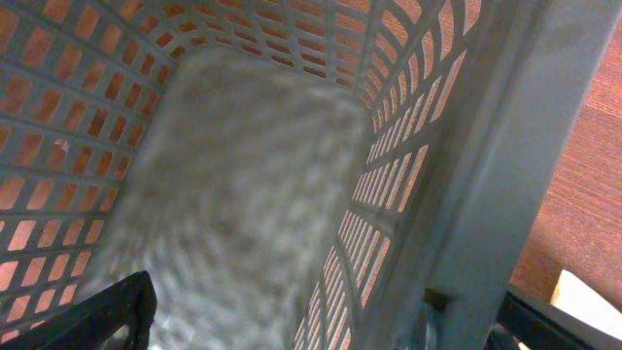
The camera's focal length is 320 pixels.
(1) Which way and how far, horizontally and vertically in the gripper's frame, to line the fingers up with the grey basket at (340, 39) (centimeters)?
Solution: 2.2 to the right / 6.0 up
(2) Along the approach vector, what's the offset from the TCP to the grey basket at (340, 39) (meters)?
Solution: 0.185
